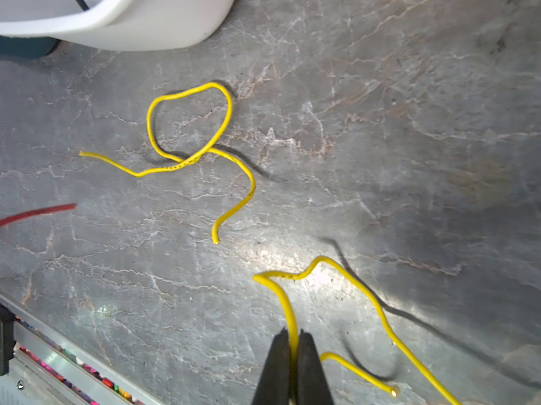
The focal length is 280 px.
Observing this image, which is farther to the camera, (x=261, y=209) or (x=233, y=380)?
(x=233, y=380)

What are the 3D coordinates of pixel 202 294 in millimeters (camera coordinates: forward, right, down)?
(198, -44, 58)

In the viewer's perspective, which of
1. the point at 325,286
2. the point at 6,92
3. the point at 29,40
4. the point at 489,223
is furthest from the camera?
the point at 6,92

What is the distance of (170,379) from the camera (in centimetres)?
22.4

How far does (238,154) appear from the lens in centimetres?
17.0

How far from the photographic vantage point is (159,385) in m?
0.231

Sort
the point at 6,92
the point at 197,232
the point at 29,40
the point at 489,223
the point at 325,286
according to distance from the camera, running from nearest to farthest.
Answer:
the point at 489,223, the point at 325,286, the point at 197,232, the point at 29,40, the point at 6,92

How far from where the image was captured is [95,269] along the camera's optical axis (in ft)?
0.832

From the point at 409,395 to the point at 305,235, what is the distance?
89 millimetres

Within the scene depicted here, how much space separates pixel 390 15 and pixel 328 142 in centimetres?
6.0

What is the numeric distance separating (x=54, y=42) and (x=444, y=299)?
320 mm

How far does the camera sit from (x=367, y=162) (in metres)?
0.135

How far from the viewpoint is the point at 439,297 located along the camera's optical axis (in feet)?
0.416

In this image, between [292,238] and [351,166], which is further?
[292,238]

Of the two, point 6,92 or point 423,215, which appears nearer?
point 423,215

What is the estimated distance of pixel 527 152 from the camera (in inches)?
4.11

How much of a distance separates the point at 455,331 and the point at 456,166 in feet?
0.230

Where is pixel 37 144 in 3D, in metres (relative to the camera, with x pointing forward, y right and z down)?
(0.277, -0.214, -0.051)

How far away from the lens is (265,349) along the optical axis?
0.583ft

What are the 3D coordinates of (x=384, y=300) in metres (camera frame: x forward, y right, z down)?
(0.139, 0.057, 0.045)

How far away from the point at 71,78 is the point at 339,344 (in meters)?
0.274

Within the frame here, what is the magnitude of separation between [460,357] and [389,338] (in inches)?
1.19

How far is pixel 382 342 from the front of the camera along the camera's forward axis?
142 millimetres
